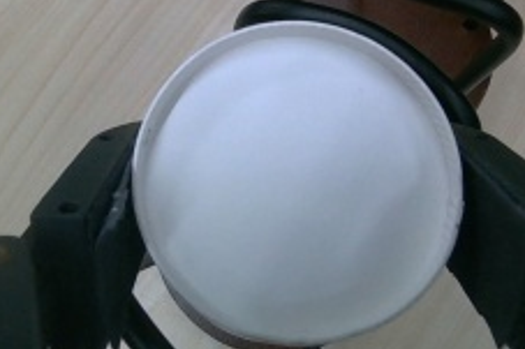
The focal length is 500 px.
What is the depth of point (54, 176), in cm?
24.2
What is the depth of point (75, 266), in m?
0.069
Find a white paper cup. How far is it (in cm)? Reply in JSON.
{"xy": [297, 167], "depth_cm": 8.2}
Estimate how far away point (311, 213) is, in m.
0.081
